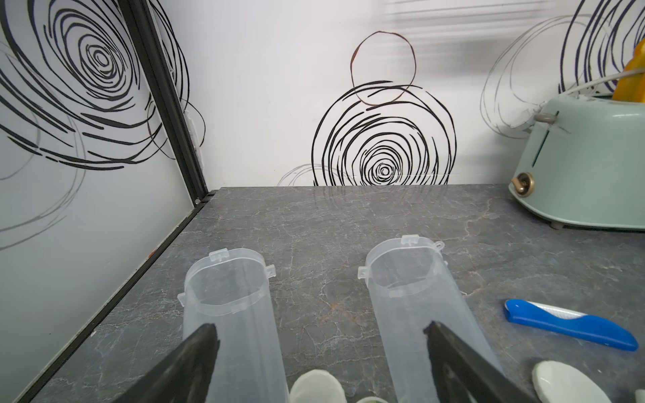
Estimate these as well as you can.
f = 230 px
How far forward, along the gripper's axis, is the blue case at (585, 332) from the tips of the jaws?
7.5 centimeters
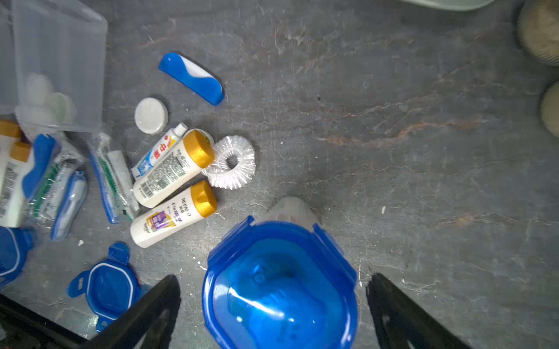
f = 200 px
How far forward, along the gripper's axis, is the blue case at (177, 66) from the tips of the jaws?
22.8 centimeters
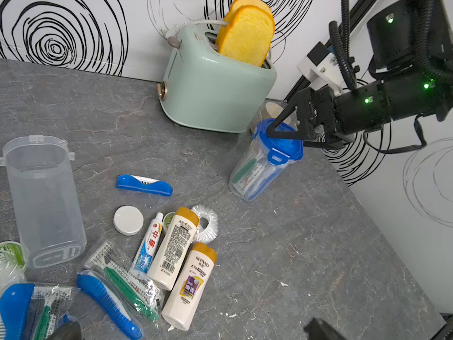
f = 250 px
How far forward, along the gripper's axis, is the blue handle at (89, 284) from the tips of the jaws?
16.2 centimeters
